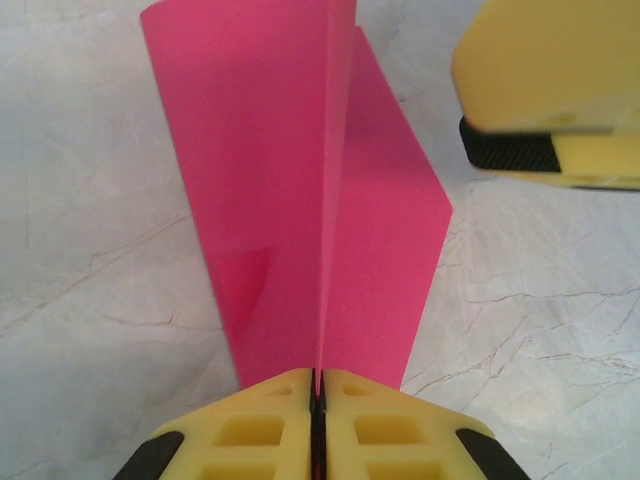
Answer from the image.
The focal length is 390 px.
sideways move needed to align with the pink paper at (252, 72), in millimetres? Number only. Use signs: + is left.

+24

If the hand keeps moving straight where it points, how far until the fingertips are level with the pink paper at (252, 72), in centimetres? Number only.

9.0

